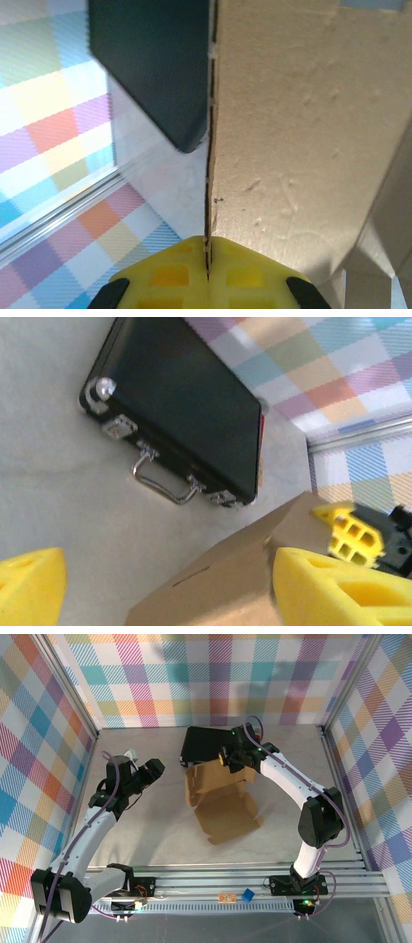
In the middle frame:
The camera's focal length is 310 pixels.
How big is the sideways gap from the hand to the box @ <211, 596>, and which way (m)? Best guess: 0.03 meters right.
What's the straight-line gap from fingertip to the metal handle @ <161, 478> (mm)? 331 millimeters from the fingertips.
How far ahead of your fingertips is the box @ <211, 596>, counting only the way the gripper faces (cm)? That'd be 7 centimeters.
